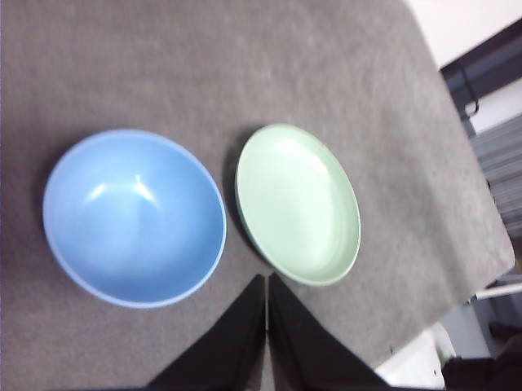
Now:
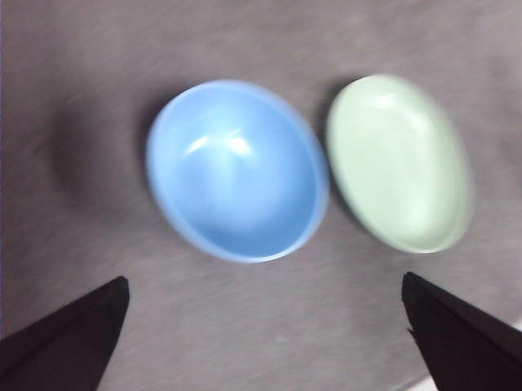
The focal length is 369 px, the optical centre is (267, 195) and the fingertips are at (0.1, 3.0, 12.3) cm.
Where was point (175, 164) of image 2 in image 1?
[72, 212]
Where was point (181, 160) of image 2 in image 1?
[79, 208]
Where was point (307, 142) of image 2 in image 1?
[212, 186]
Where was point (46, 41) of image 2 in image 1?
out of view
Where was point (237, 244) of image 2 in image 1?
[136, 290]
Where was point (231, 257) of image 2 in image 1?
[127, 303]
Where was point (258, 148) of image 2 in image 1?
[162, 194]
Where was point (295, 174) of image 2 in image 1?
[201, 217]
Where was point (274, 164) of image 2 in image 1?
[179, 209]
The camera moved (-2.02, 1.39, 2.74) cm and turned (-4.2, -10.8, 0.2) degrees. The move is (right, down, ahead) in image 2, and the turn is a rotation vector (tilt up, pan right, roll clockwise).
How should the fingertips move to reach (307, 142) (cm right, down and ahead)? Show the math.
Same point in image 1: (212, 186)
Lens distortion: small
With the camera's turn undone = (212, 186) rotated by (4.2, 10.8, -0.2) degrees = (282, 159)
Shift in x = 282 - 307 = -25 px
Pixels from centre = 282 - 267 = 15 px
Depth = (focal length * move right - pixels from centre * move ahead) / shift = (369 * (-2.02) - 15 * 2.74) / (-25) = (-745.38 - 41.1) / (-25) = -786.48 / (-25) = 31.5 cm
Right of the camera = (x - centre x) * depth / focal length = (307 - 267) * 31.5 / 369 = 3.4 cm
Down from the camera = (y - centre y) * depth / focal length = (142 - 195) * 31.5 / 369 = -4.5 cm
From the fingertips = (right, down, depth) - fingertips = (3.4, -4.5, 31.5) - (0.1, 3.0, 12.3) = (3.3, -7.5, 19.2) cm
Is that point where the fingertips would close? no
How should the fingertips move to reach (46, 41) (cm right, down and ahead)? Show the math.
Same point in image 1: out of view, so can't triangulate
Depth by eye: about 27.7 cm
Right of the camera: about -16.4 cm
Down from the camera: about -11.6 cm
From the fingertips = (right, down, depth) - fingertips = (-16.4, -11.6, 27.7) - (0.1, 3.0, 12.3) = (-16.5, -14.6, 15.4) cm
Is that point where the fingertips would close? no
